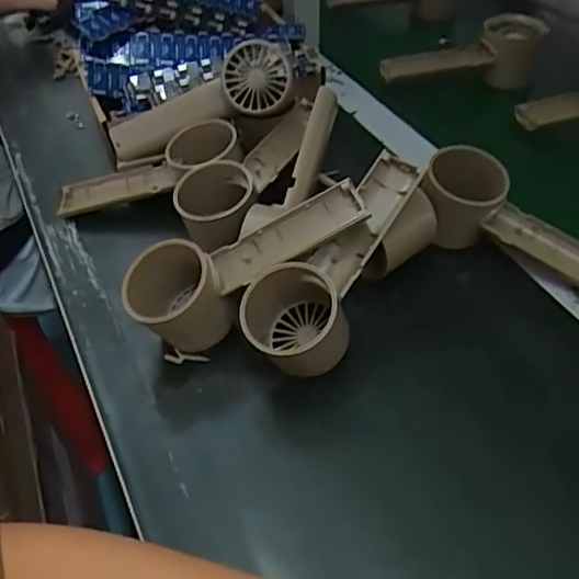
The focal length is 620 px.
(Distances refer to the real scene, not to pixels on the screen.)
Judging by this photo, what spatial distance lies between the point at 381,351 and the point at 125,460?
0.168 m

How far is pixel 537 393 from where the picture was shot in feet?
1.283

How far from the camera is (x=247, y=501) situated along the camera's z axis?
35.4 cm

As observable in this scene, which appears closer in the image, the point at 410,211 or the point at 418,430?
the point at 418,430

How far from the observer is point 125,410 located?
0.380m

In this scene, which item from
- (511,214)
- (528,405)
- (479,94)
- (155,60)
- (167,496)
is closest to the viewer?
(167,496)

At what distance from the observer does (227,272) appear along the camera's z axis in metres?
0.403

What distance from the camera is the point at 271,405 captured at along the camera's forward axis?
15.09 inches

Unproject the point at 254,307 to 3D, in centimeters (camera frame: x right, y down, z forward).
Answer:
(-2.2, 1.1, 38.6)

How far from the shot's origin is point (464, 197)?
42.3cm

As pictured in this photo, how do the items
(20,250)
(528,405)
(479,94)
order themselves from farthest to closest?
1. (20,250)
2. (479,94)
3. (528,405)

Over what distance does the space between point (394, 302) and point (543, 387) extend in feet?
0.354

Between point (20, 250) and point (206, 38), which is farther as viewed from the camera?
point (20, 250)

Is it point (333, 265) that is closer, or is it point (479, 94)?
point (333, 265)

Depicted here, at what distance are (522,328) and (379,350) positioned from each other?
103mm

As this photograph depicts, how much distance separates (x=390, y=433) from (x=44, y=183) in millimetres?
486

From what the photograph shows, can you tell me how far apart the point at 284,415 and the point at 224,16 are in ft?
1.288

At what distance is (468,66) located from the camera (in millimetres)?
623

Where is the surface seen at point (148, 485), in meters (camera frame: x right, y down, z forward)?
(-0.080, 0.112, 0.353)

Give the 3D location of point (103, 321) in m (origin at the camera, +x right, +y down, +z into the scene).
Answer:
(-0.129, 0.022, 0.429)

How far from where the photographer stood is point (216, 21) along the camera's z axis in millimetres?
576

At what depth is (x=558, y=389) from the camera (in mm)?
392

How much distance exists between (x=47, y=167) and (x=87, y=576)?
0.501 meters
